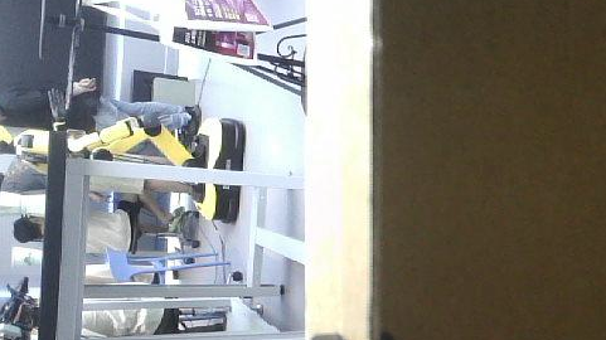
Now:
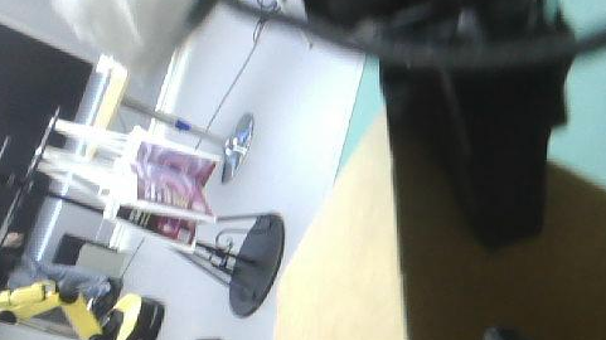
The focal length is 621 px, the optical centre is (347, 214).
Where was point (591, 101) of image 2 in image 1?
out of view
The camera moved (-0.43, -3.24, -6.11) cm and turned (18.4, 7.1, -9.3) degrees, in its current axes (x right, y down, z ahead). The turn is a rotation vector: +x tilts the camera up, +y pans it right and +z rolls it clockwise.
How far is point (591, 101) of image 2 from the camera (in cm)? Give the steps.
Same point in image 1: out of view, so can't triangulate
Depth ≈ 38.5 cm
